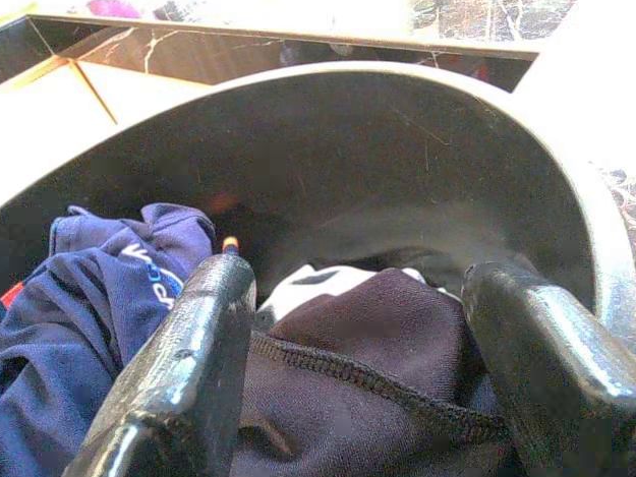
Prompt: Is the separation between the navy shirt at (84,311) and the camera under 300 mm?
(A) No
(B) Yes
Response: B

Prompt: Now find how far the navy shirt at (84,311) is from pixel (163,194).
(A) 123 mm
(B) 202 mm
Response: A

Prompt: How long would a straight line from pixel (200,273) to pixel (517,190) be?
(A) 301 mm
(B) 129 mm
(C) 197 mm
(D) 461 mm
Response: B

